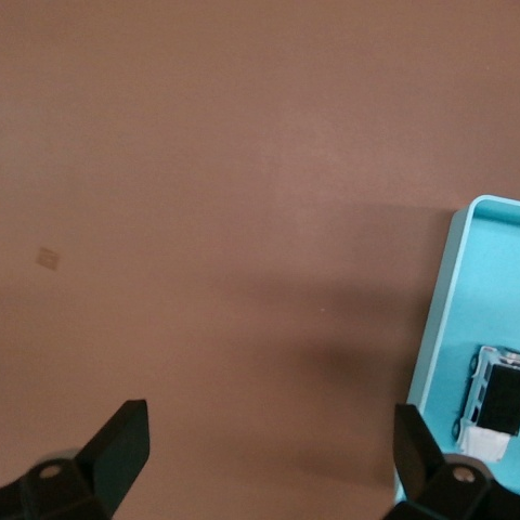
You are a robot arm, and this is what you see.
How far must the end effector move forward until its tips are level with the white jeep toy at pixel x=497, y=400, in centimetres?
About 25cm
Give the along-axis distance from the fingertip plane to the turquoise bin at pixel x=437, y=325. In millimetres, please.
About 231mm
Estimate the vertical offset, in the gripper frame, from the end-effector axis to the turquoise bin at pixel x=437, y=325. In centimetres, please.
3cm down
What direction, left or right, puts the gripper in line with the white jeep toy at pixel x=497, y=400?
Right
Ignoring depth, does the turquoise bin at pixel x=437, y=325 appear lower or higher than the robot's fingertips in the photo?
Higher
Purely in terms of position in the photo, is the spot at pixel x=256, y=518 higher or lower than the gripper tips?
Lower
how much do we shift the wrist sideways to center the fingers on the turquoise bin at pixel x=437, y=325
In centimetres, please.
14cm to the right
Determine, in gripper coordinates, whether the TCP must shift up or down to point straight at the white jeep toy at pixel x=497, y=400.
Down
